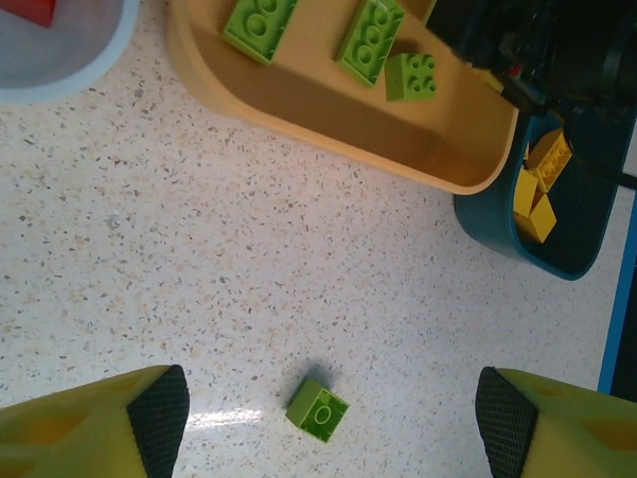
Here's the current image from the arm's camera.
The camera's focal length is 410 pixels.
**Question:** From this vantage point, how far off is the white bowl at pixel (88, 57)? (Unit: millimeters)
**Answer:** 161 millimeters.

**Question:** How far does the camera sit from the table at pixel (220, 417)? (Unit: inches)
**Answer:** 10.8 inches.

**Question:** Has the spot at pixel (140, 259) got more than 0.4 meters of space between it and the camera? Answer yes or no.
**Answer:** No.

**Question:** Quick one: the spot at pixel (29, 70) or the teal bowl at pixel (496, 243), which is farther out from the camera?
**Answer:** The teal bowl at pixel (496, 243).

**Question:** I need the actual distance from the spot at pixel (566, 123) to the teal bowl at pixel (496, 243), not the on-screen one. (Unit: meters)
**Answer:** 0.111 meters.

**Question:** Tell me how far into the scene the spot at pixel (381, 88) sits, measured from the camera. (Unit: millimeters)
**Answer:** 306 millimeters.

